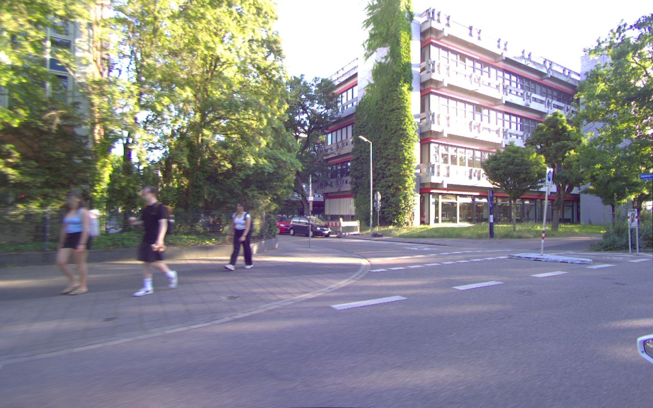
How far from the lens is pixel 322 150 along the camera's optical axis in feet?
142

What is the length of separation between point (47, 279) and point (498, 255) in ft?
43.9

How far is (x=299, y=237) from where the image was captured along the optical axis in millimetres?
23335

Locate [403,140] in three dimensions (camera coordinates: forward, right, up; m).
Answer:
(26.95, 5.96, 5.06)

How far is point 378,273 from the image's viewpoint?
8971mm

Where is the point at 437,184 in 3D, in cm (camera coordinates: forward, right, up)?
(2904, 944, 187)

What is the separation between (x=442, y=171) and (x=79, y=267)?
94.5 ft

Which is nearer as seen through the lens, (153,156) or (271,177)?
(271,177)

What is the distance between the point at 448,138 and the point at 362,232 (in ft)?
39.5

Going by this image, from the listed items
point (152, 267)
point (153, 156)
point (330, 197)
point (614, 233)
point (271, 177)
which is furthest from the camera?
point (330, 197)

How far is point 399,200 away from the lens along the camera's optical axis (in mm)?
26489

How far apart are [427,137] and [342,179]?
12.5 meters

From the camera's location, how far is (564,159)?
73.6 ft

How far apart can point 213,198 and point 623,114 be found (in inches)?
856

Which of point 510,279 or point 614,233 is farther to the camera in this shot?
point 614,233

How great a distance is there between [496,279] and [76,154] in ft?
37.3

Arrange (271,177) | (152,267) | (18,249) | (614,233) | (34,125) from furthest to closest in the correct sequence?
(614,233) → (271,177) → (18,249) → (34,125) → (152,267)

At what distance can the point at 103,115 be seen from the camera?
26.6ft

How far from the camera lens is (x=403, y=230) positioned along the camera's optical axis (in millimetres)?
24524

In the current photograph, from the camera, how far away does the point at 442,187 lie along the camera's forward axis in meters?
29.9

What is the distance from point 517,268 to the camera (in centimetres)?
936

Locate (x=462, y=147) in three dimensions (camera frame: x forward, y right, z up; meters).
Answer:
(31.73, 12.60, 5.37)

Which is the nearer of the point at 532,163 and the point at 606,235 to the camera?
the point at 606,235
